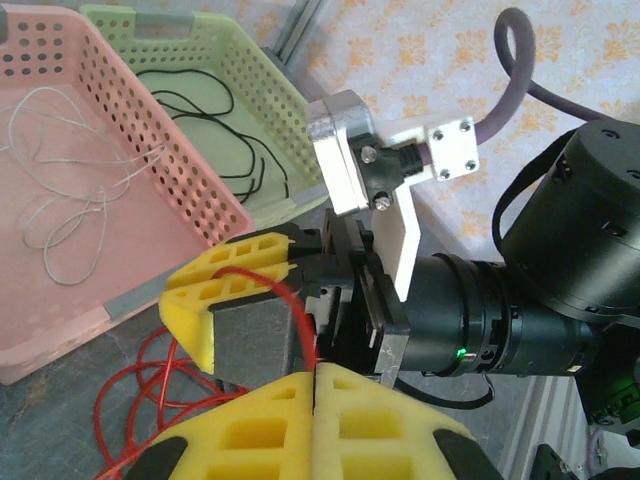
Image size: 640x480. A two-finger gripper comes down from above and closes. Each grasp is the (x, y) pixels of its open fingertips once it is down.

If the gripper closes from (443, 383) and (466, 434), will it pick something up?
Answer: Yes

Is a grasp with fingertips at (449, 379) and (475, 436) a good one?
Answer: Yes

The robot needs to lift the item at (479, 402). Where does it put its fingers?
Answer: [[451, 391], [464, 425]]

